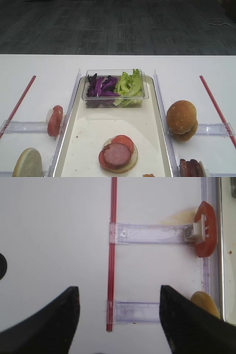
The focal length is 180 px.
**Would a 3.7 in advance of the TCP along its approach vector fall short of the red strip located at (112,250)?
[1] No [2] Yes**
2

**If the end effector should aim straight at the tomato slices located at (205,231), what in-plane move is needed?
[1] left: 5.2 in / up: 0.2 in [2] right: 5.2 in / up: 0.2 in**
2

**L/R offset to the red strip located at (112,250) from the tips, in inches?**
Left: 0.4 in.

**How much more forward travel do the fingers need to be level with the tomato slices located at (205,231)?
[1] 6.6 in [2] 4.0 in**
1

